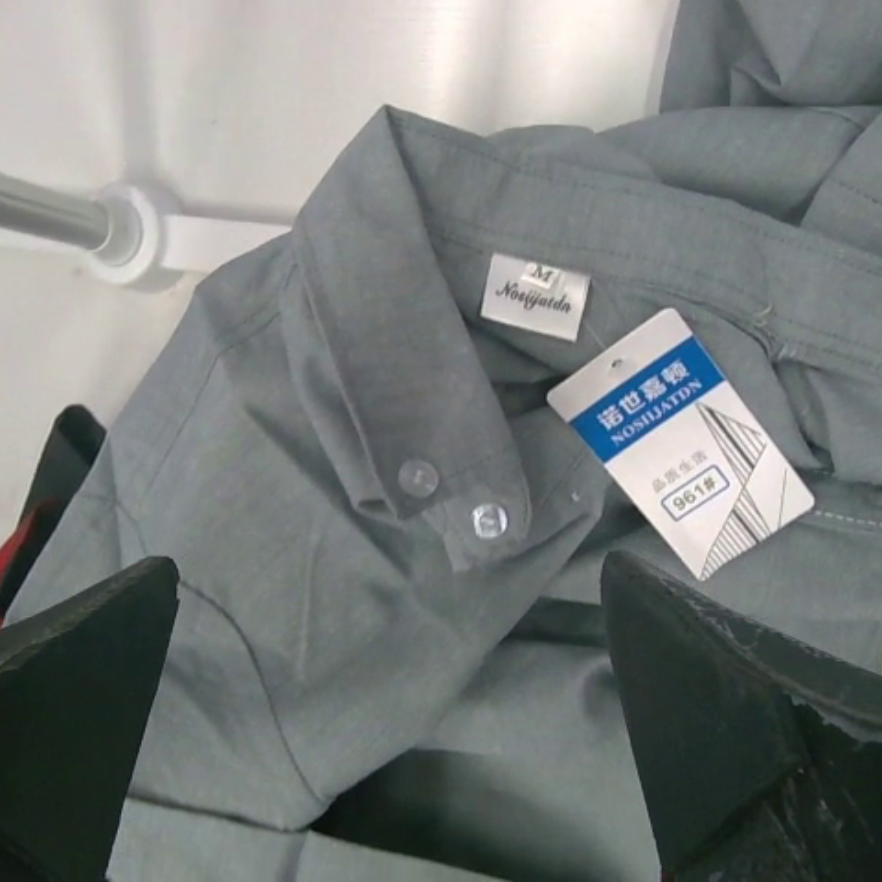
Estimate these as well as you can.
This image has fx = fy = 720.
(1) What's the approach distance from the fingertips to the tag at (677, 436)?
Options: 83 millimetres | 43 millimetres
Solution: 83 millimetres
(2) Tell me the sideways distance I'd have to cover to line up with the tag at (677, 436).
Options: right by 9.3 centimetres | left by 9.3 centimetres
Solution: right by 9.3 centimetres
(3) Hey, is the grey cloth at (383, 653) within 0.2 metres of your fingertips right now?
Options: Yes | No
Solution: Yes
